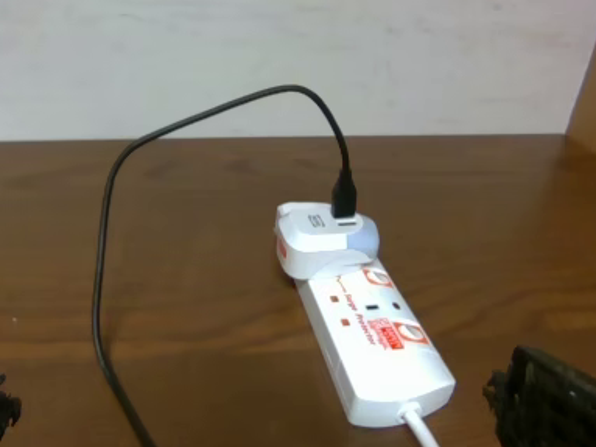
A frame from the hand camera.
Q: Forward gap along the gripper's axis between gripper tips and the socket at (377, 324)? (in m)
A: 0.189 metres
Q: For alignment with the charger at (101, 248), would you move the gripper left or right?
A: left
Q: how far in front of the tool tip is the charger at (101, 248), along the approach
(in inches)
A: 11.2 inches
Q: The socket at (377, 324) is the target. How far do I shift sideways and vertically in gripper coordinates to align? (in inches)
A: 3.4 inches right; 4.9 inches down
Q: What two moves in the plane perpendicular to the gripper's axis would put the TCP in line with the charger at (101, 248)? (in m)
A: 0.112 metres left; 0.123 metres down
